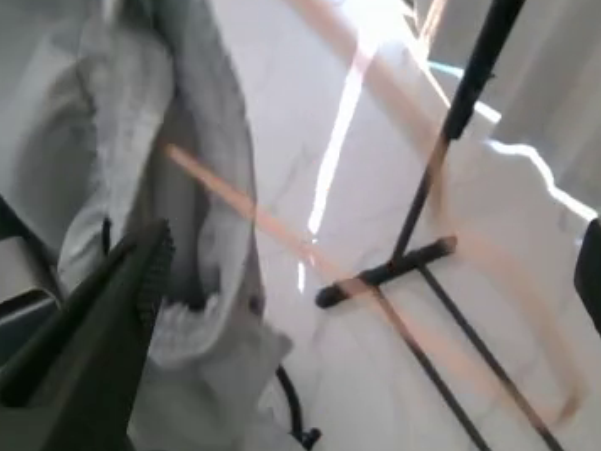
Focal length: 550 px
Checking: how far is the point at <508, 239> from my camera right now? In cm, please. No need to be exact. 144 cm
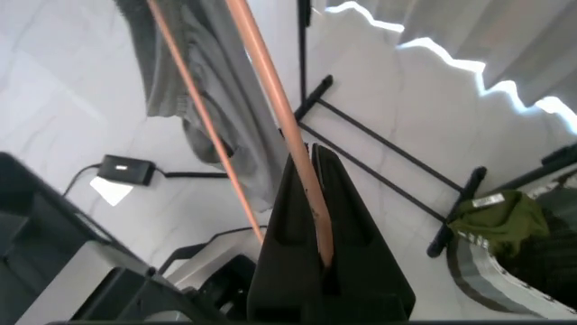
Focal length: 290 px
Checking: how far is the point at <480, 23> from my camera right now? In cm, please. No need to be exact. 112 cm
